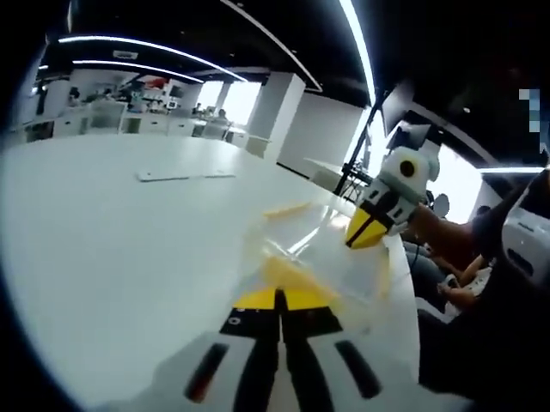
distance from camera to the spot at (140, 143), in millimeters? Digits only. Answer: 520
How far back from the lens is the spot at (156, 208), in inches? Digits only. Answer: 9.7
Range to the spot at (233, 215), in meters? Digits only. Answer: 0.322
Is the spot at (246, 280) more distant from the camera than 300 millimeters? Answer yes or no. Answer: No
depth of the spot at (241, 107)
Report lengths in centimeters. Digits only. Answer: 494.9
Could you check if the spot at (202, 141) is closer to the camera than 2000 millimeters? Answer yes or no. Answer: Yes
